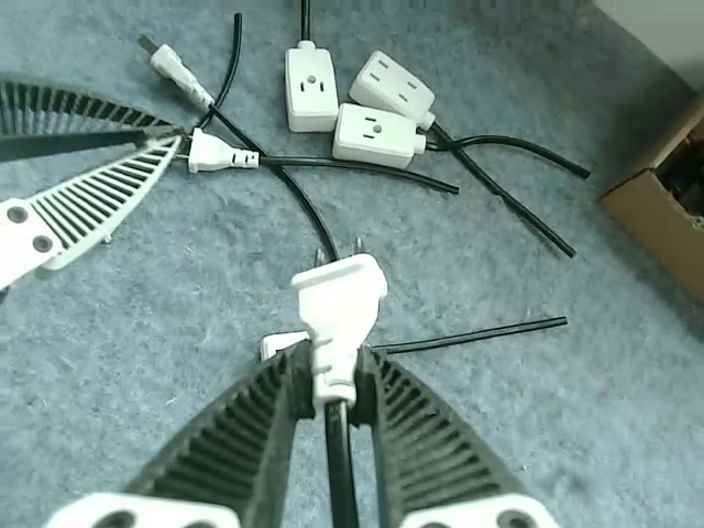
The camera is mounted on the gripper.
3D distance between the white plug near x=339, y=298 and the outlet sockets near x=373, y=134 (centimetres): 20.1
camera depth of the spot at pixel x=41, y=213 (centimetres): 14.6
the white plug near x=339, y=298 depth from viewpoint (centimetres): 11.9
